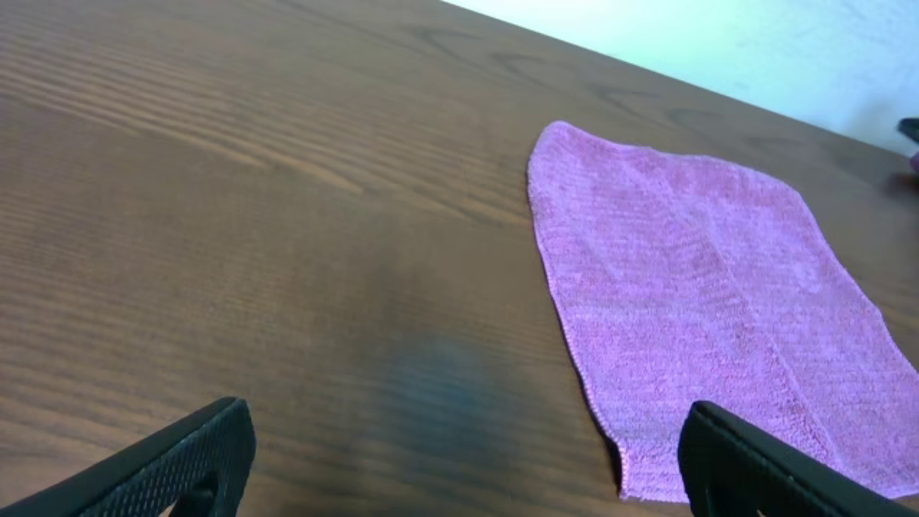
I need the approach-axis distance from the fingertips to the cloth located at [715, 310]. 20.1 centimetres.
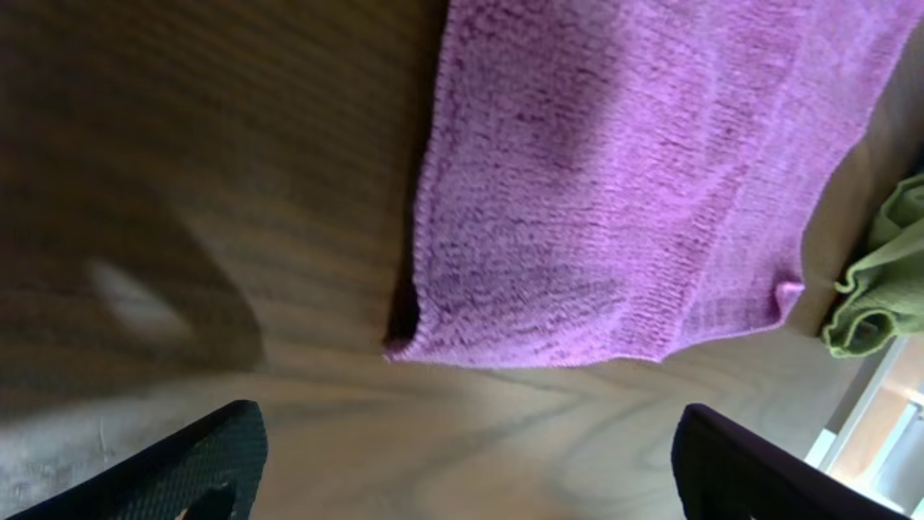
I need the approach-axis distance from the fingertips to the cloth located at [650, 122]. 8.6 centimetres.
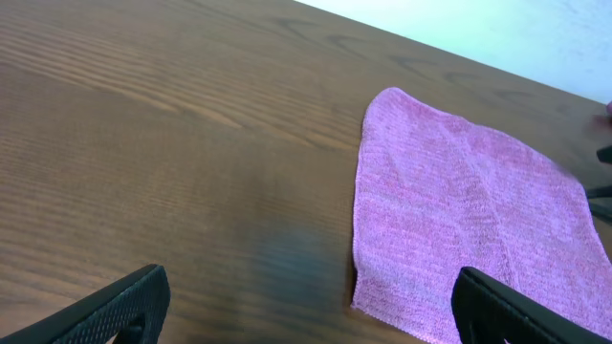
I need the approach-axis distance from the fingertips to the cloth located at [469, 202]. 21.3 centimetres.
